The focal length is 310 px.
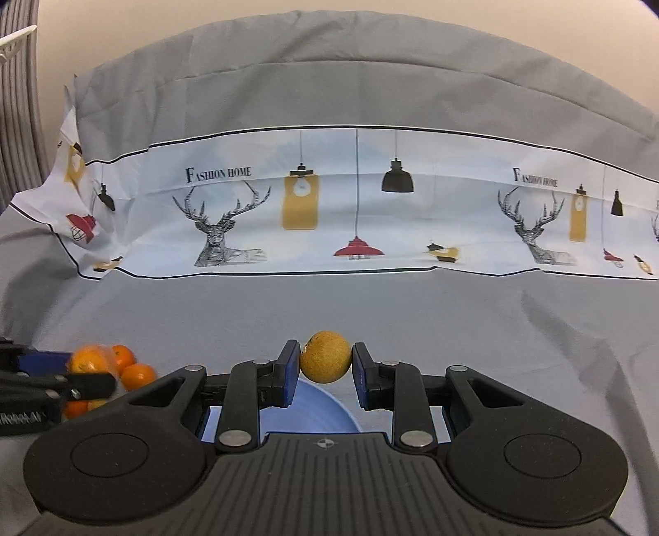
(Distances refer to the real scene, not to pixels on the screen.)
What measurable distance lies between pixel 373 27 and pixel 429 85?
0.152 meters

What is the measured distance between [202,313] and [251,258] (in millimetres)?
144

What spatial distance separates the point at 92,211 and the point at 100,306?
0.208 m

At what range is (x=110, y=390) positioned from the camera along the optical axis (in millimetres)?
158

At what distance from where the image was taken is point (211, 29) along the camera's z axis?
415mm

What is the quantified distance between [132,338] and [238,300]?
163 mm

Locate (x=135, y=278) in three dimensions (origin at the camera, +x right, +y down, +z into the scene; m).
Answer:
(-0.326, 0.002, 0.456)

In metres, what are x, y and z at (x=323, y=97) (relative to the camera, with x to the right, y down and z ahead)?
(-0.005, -0.315, 0.476)

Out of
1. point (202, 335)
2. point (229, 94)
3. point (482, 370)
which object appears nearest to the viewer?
point (482, 370)

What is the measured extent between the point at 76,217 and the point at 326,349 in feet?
1.823

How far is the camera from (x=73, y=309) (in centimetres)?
37.4

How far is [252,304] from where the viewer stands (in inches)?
16.27

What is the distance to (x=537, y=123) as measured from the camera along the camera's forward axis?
460mm

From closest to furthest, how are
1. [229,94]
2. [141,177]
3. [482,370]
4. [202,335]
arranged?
[482,370] → [202,335] → [229,94] → [141,177]

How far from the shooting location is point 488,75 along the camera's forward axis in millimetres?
439

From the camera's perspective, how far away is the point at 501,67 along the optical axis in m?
0.430

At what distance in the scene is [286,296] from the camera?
0.427 meters

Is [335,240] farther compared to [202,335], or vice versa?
[335,240]

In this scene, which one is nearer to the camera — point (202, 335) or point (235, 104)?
point (202, 335)

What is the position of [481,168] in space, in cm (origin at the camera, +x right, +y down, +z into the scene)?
(29.1, -20.4, 50.1)

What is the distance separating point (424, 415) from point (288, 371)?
55 millimetres

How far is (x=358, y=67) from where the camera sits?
451 millimetres

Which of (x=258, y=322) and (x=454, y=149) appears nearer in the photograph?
(x=258, y=322)
